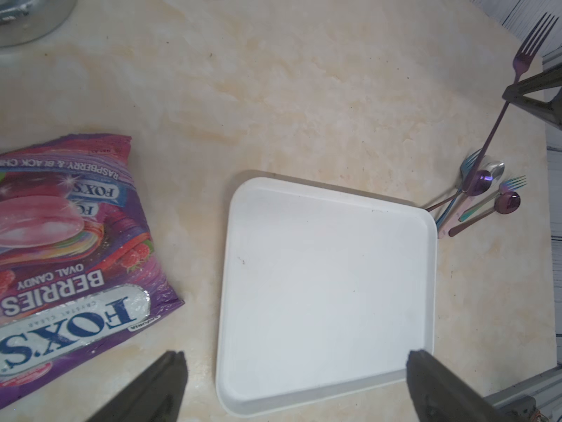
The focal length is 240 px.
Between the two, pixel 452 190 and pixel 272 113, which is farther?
pixel 452 190

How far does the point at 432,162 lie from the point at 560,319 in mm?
543

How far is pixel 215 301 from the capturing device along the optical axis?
0.230 metres

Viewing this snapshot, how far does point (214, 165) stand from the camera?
0.802 ft

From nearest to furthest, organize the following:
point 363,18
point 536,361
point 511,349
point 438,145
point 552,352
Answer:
point 363,18 < point 438,145 < point 511,349 < point 536,361 < point 552,352

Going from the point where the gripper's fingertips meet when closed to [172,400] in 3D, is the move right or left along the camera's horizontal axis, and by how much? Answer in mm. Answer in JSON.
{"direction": "left", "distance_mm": 41}

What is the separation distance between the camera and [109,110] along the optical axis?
215mm

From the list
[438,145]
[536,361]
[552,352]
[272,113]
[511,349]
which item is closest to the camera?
[272,113]

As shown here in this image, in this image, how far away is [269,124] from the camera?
0.274 m

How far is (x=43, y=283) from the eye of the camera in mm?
163

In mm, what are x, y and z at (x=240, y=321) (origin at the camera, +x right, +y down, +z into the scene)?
(-41, 105, 233)

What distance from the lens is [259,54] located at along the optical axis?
0.279 meters

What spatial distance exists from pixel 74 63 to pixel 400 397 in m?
0.501

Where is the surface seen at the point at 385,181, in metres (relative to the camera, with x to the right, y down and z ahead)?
(0.150, -0.038, 0.335)

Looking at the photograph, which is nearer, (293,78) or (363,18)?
(293,78)

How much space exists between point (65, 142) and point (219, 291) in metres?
0.170

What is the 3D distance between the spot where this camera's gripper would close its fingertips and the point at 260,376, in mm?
179

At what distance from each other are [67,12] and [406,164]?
0.405 meters

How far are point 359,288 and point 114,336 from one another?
0.841 ft

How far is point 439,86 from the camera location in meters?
0.410

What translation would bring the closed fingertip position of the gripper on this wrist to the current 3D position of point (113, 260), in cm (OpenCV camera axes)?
(-12.8, -2.0, 8.7)

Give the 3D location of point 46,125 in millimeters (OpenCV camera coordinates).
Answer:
(-188, -64, 198)

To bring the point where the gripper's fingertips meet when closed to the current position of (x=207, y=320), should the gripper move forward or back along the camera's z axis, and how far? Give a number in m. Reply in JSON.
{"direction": "forward", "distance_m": 0.132}

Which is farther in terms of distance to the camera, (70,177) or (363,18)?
(363,18)

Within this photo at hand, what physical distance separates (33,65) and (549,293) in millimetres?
912

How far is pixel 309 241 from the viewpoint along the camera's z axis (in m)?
0.274

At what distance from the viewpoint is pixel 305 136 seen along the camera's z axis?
291mm
